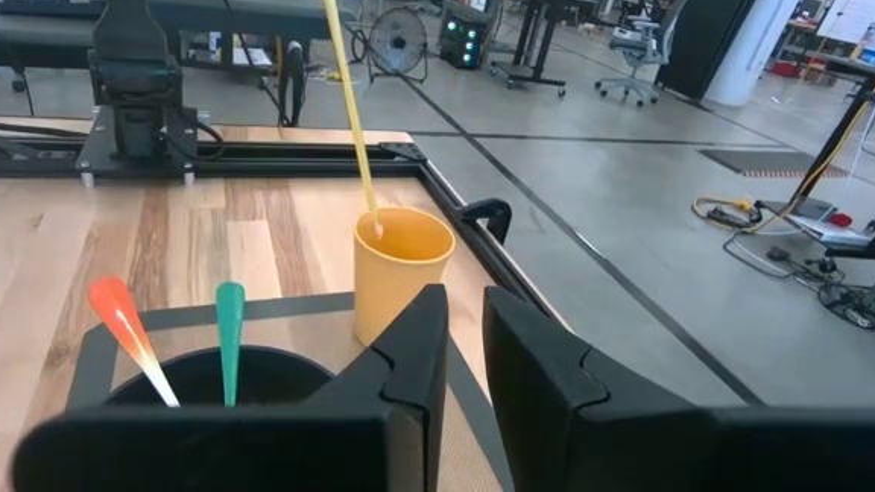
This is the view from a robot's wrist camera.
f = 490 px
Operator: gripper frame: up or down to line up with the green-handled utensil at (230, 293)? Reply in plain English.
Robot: For pointing at the green-handled utensil at (230, 293), the required vertical shift in the gripper's frame is down.
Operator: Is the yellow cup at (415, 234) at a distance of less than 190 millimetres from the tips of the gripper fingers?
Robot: no
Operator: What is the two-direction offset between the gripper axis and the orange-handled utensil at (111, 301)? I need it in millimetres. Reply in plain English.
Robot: In the gripper frame, pointing the fingers straight at the orange-handled utensil at (111, 301) calls for a shift of 183 millimetres left and 83 millimetres down.
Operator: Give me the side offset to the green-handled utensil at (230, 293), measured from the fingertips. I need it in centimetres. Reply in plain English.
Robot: I need to move sideways to line up with the green-handled utensil at (230, 293), and the move is 12.6 centimetres left.
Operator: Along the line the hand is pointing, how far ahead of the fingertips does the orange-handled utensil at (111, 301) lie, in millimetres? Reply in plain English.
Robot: Counting only the direction the gripper points, the orange-handled utensil at (111, 301) is ahead of the jaw tips by 145 millimetres.
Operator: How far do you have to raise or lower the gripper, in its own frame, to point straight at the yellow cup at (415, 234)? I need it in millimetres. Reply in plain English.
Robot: The up/down offset of the yellow cup at (415, 234) from the tool axis, in gripper coordinates, is 102 millimetres down.
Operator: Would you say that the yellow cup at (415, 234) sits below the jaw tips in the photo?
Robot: No.
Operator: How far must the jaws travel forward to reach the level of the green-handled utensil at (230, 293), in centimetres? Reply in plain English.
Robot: Along the tool axis, the green-handled utensil at (230, 293) sits beyond the tool tip by 17.1 centimetres.
